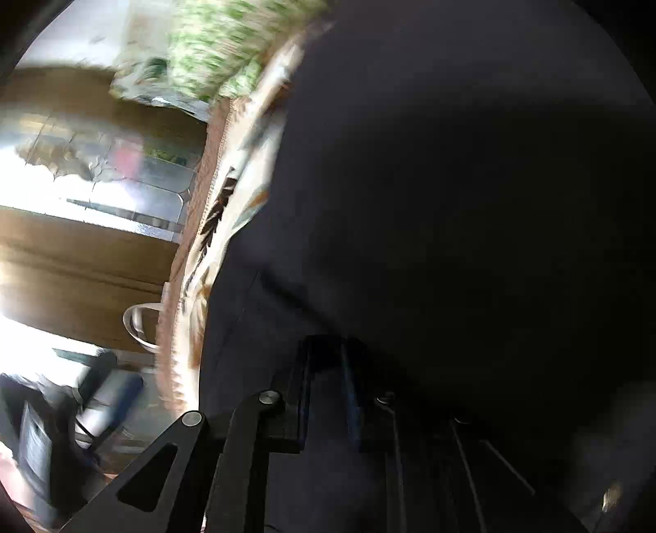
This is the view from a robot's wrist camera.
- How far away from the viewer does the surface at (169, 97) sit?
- 54.9 cm
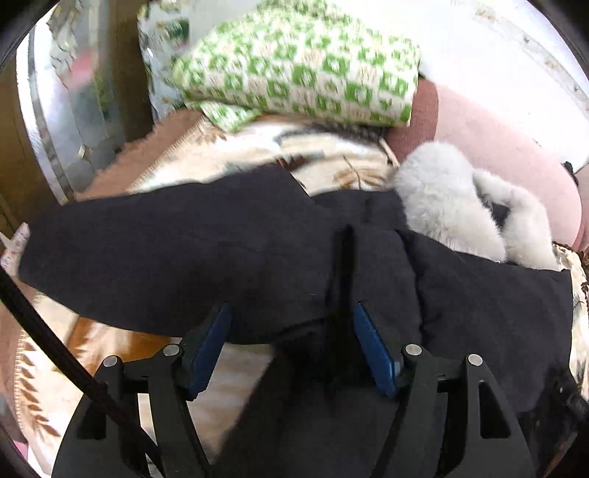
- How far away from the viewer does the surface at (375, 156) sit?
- 39.1 cm
